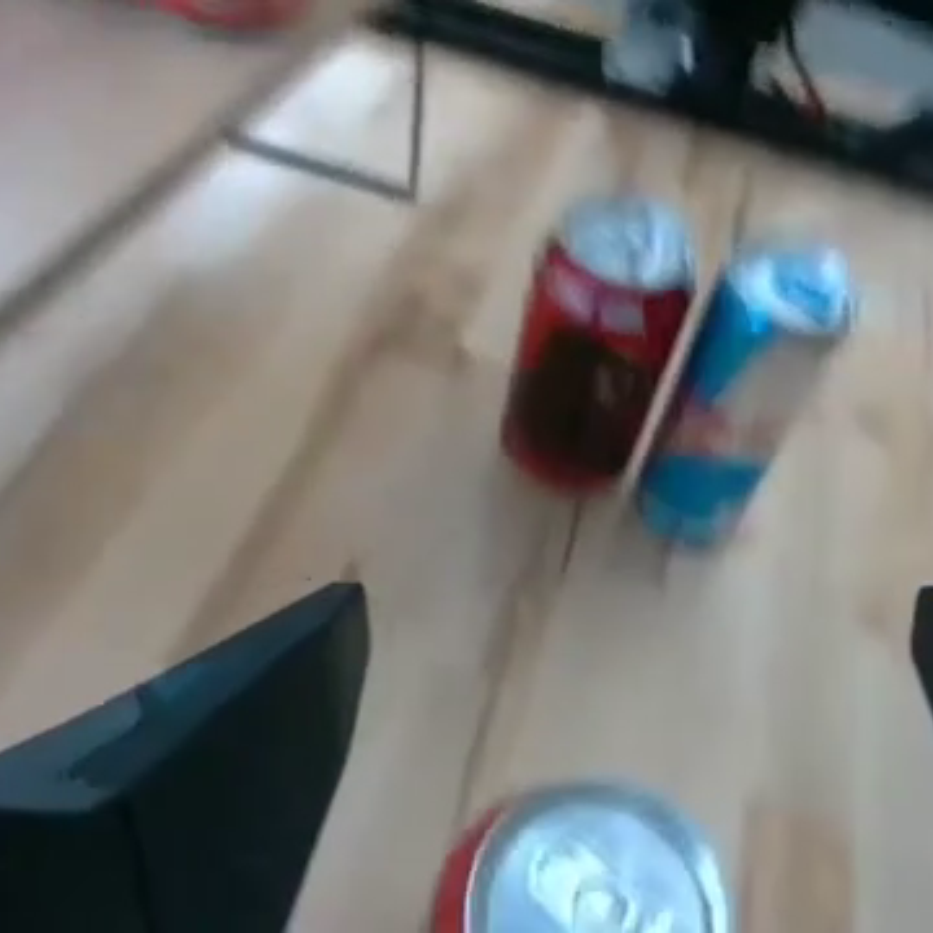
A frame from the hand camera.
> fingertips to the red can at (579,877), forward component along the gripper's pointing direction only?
1.3 in
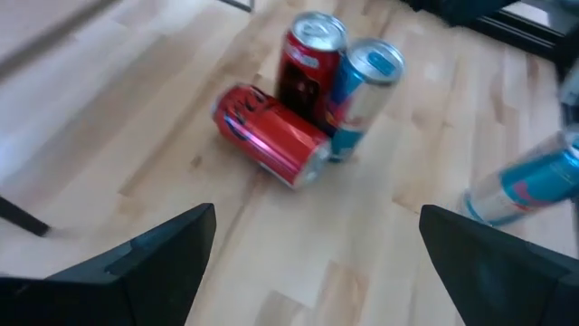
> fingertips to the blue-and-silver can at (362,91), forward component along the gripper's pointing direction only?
6.2 in
